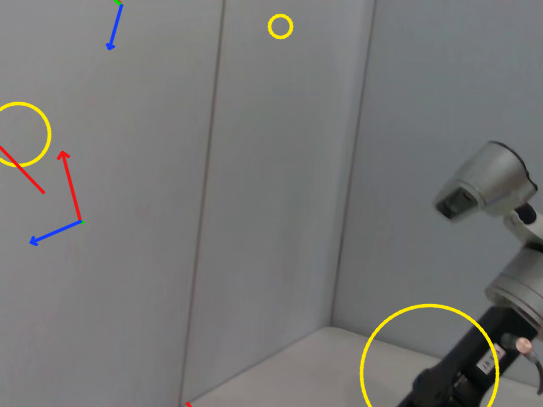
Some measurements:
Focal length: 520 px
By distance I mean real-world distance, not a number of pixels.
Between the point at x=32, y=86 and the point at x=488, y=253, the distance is 60.3 cm.
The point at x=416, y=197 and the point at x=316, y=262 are 17.0 cm apart.
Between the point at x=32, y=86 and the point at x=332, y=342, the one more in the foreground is the point at x=32, y=86.
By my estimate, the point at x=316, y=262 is 73.9 cm from the camera.
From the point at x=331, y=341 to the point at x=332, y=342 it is 0.3 cm.
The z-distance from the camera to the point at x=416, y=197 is 74.4 cm.
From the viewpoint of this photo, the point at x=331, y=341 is 77.2 cm away.
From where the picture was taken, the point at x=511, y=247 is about 68.7 cm away.
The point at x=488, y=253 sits 70.2 cm from the camera.
